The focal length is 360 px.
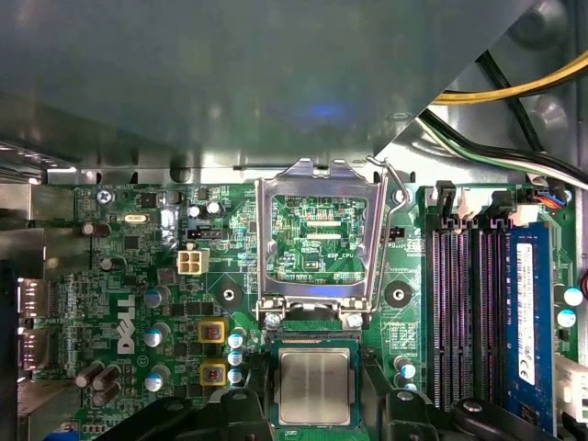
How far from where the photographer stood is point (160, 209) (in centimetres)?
16.3

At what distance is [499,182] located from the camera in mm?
169

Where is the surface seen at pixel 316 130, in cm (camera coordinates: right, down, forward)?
(0.7, -2.9, 11.1)

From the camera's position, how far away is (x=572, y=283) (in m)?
0.162

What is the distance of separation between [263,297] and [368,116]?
0.299 feet

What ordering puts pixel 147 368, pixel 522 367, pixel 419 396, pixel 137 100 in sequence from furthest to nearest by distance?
pixel 147 368
pixel 522 367
pixel 419 396
pixel 137 100

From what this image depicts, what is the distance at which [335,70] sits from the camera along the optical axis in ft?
0.227

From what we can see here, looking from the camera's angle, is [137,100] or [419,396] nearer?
[137,100]

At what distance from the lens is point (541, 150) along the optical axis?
0.168 meters

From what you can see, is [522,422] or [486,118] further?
[486,118]

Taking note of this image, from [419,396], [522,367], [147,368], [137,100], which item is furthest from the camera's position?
[147,368]

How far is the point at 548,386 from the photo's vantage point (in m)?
0.129

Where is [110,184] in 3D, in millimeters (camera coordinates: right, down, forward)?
(-86, -19, 170)

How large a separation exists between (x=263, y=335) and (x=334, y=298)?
0.036 m

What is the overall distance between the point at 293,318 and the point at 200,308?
0.042 metres

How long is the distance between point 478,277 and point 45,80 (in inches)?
6.42

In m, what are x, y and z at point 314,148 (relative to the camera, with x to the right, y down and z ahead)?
(0.008, -0.028, 0.135)

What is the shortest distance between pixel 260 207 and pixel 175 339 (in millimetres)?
74

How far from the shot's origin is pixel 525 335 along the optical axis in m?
0.140

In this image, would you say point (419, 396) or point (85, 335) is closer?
point (419, 396)

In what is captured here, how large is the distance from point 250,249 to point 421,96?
0.102 metres

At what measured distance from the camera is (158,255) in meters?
0.163

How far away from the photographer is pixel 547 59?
0.174 metres
